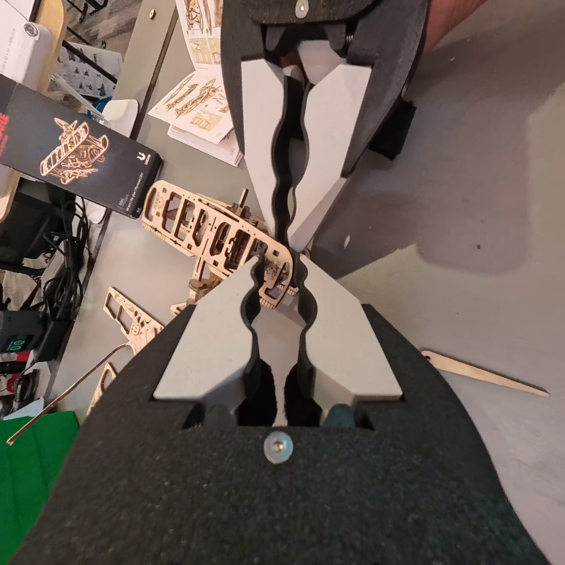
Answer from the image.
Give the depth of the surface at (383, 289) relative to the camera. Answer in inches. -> About 6.2 inches.
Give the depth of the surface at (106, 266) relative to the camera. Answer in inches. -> About 15.5 inches.
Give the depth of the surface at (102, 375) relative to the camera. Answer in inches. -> About 13.4 inches.
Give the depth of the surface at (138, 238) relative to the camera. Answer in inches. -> About 13.7 inches.
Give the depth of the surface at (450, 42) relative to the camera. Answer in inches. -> About 6.1 inches.
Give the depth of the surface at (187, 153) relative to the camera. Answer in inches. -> About 12.0 inches.
